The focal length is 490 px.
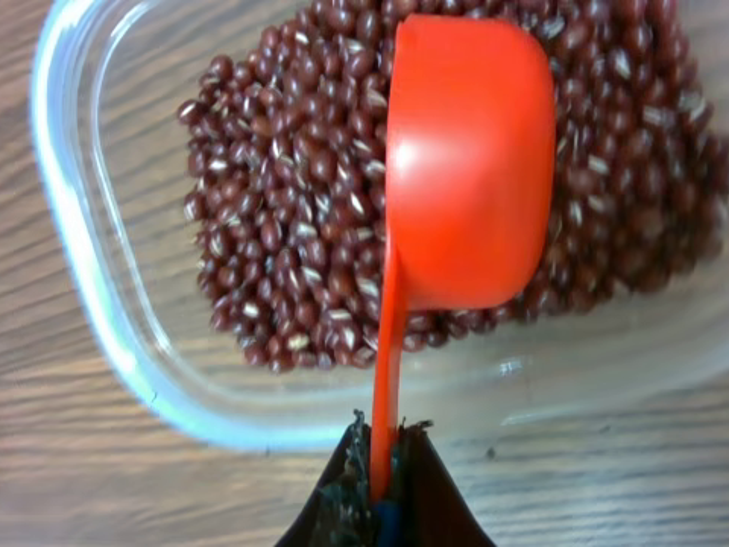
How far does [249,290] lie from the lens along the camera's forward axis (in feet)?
0.449

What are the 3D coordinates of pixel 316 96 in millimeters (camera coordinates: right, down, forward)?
(-12, -45, 125)

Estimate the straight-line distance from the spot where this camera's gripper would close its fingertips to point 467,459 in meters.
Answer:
0.091

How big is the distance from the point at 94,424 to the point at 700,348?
245 mm

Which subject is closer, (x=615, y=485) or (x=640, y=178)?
(x=640, y=178)

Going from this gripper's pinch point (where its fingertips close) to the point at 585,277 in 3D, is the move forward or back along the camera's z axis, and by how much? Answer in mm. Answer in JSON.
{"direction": "forward", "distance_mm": 23}

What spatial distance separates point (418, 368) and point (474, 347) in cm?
2.2

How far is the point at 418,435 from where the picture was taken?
8.6cm

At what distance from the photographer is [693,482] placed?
5.94 inches

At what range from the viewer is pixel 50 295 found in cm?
22.6

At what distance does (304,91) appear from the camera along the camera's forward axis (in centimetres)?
12.7

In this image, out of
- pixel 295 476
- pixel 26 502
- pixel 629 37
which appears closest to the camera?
pixel 629 37

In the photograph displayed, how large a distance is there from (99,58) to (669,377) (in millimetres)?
236

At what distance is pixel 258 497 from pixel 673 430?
0.520 feet

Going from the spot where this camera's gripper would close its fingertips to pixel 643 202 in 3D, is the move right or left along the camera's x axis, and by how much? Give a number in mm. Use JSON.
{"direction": "right", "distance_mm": 59}

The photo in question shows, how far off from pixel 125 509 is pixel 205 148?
182 mm

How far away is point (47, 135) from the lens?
0.380 ft

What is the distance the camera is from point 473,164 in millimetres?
84

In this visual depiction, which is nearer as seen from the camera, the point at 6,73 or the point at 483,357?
the point at 483,357

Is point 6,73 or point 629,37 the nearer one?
point 629,37

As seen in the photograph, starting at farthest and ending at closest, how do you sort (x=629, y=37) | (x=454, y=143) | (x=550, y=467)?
(x=550, y=467), (x=629, y=37), (x=454, y=143)

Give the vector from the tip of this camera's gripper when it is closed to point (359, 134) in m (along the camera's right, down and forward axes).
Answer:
(-0.008, -0.068, 0.026)

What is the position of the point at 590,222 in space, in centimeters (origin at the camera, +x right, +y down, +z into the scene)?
(5.4, -1.2, 11.4)

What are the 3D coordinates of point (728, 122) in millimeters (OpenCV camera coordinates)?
(104, -43, 133)

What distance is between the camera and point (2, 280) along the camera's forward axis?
0.769 feet

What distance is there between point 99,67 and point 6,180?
7.0cm

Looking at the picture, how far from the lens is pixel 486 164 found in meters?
0.084
